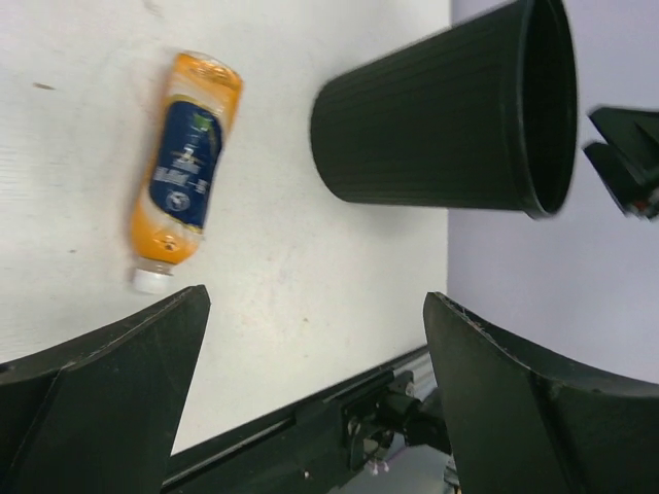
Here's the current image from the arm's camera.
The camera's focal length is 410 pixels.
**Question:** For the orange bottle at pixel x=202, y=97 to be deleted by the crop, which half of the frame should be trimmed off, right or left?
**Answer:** left

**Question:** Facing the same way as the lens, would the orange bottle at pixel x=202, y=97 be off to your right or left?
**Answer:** left

